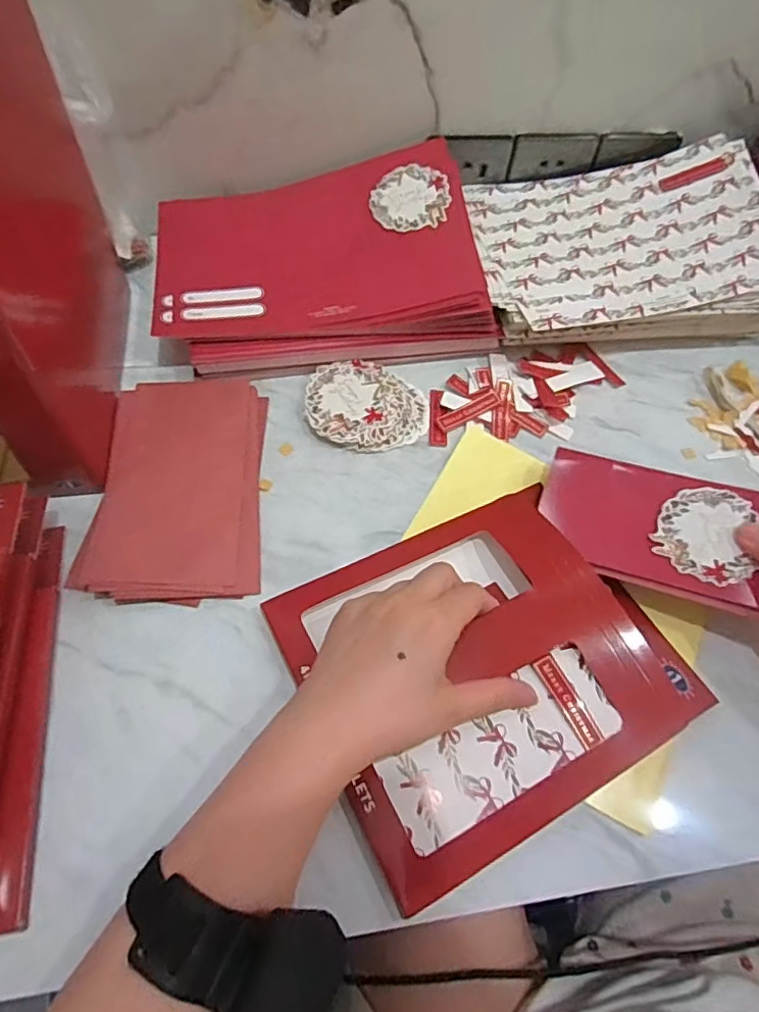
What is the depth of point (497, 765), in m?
0.361
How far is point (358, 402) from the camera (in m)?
0.474
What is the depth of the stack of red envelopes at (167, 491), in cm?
43.2
